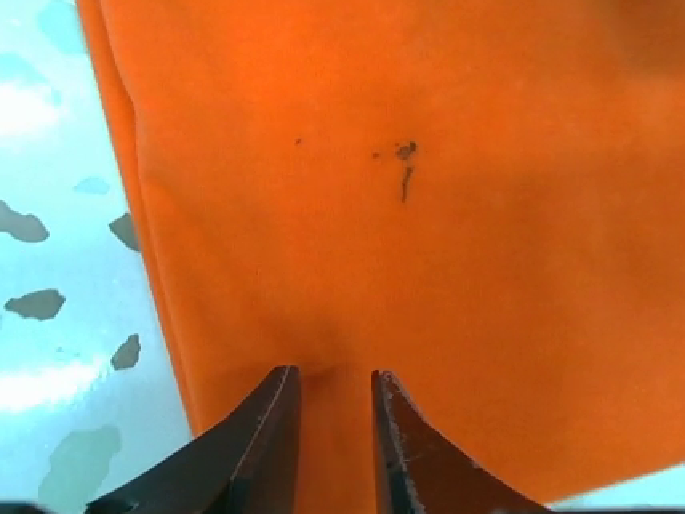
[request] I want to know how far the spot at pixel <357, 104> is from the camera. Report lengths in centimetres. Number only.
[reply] 15.9
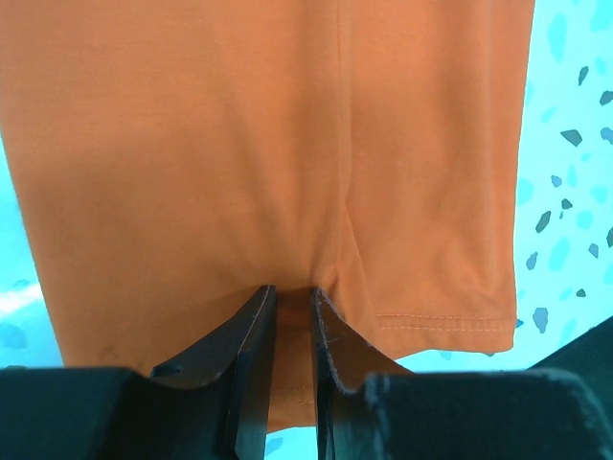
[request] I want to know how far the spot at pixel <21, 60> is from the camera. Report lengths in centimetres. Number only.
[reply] 10.7
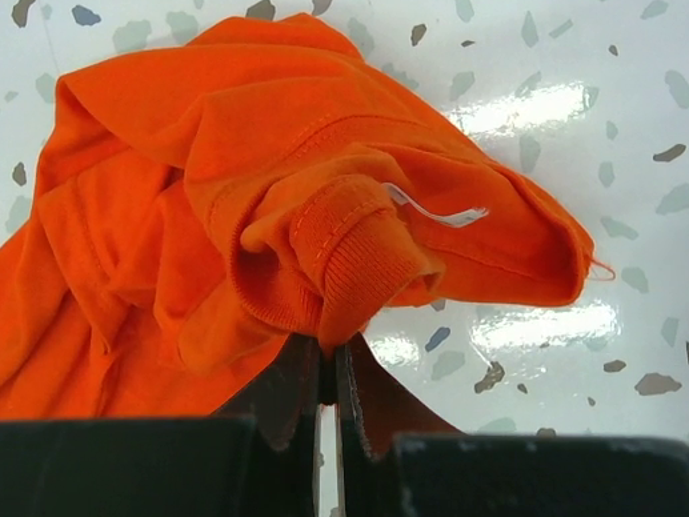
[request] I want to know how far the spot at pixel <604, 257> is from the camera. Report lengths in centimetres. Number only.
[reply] 25.3
